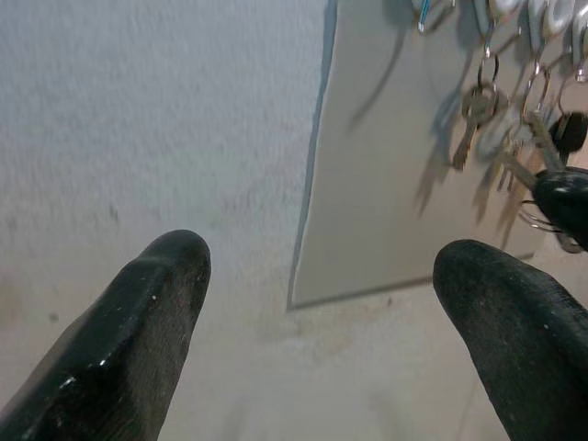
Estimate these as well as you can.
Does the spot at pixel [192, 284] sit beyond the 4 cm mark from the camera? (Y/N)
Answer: Y
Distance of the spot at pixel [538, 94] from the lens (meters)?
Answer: 0.236 m
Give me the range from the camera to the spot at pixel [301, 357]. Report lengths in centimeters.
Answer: 23.2 cm
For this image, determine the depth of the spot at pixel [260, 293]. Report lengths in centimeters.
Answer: 20.4 cm
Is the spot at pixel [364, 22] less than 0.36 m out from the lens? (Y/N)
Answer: Y
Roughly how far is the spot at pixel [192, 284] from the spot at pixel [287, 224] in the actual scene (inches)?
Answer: 4.4 in
